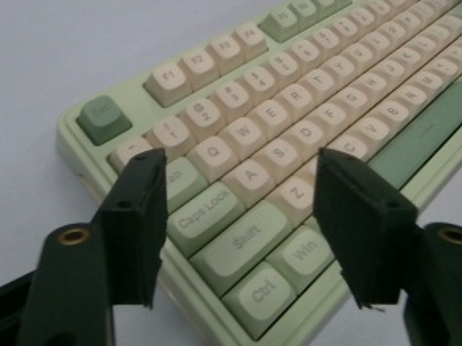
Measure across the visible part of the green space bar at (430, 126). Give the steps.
True size ≈ 1.7 cm
Endpoints: (420, 116), (444, 140)
Apparent size = √((444 - 420)² + (140 - 116)²) = 34 px
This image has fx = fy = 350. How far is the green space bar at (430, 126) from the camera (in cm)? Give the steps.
Depth = focal length · true size / apparent size = 350 · 1.7 / 34 = 17.5 cm
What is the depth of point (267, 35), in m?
0.210
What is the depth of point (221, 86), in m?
0.172
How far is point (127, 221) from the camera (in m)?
0.071
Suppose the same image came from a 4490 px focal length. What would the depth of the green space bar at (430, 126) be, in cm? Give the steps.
Depth = focal length · true size / apparent size = 4490 · 1.7 / 34 = 224.5 cm
